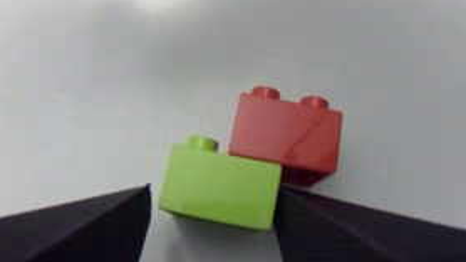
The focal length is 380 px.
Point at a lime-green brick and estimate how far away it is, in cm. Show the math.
Position in the image: (220, 187)
Endpoints: (166, 170), (276, 192)
Size in the image = √((276 − 166)² + (192 − 170)²) = 112 px
Actual size ≈ 4.0 cm
Depth = focal length × actual size / size in the image = 380 × 4.0 / 112 = 13.6 cm
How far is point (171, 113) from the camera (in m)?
0.142
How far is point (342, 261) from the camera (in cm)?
7.6
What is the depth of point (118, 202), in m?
0.106
